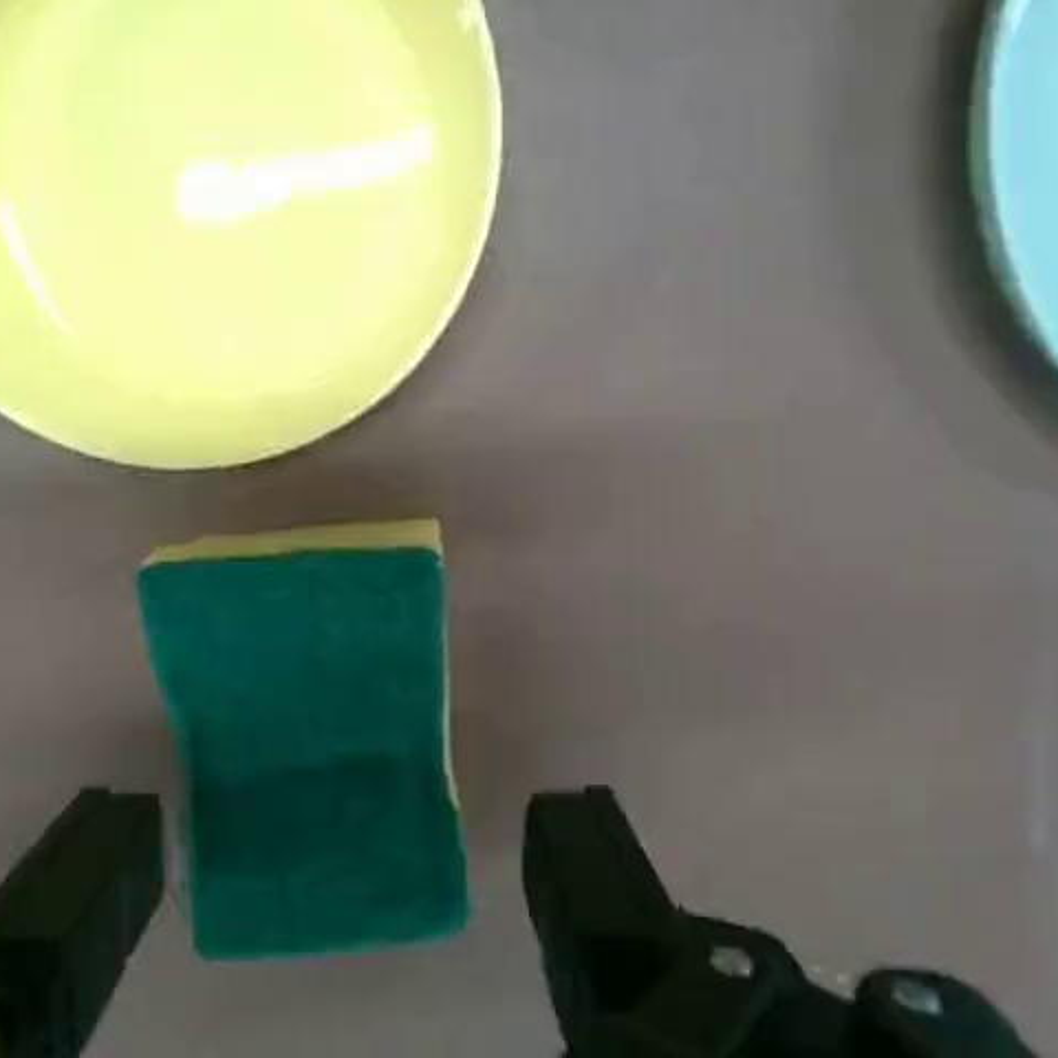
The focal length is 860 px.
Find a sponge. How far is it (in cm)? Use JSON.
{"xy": [305, 743], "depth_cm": 19.2}
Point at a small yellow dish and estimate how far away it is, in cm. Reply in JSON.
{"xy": [159, 210], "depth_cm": 19.0}
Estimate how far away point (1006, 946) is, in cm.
24.6
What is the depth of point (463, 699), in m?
0.22
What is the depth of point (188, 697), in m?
0.19
